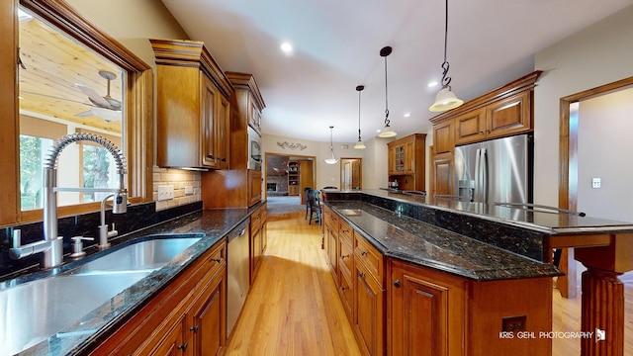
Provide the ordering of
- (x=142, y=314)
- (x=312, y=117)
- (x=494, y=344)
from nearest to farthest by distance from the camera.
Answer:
(x=142, y=314) → (x=494, y=344) → (x=312, y=117)

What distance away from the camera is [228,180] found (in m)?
2.31

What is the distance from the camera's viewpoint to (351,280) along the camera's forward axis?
1.53 m

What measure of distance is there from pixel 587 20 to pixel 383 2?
6.24ft

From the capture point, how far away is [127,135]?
142cm

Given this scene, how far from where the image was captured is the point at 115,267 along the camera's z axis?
1.05 metres

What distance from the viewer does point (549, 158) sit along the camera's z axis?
6.77ft

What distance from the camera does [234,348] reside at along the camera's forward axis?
142 centimetres

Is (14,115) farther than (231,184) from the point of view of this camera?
No

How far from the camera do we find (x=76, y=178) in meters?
1.17

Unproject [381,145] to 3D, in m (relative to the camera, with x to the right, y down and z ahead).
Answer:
(2.18, -1.08, 6.40)

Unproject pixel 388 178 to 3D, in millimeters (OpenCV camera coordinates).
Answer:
(2405, 17, 6395)

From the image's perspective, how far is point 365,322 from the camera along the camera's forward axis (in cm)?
125

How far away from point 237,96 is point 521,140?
3456 millimetres

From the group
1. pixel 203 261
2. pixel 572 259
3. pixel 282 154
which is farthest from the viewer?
pixel 282 154

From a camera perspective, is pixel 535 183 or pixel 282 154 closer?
pixel 535 183

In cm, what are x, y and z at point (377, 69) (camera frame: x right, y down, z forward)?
(80, -142, 250)

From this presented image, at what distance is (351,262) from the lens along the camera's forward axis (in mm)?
1540

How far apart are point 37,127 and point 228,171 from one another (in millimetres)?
1412

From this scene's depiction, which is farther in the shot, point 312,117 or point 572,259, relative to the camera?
point 312,117

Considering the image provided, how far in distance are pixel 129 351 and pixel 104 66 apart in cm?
173

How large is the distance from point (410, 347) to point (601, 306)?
0.93 m

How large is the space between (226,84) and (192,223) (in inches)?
57.7
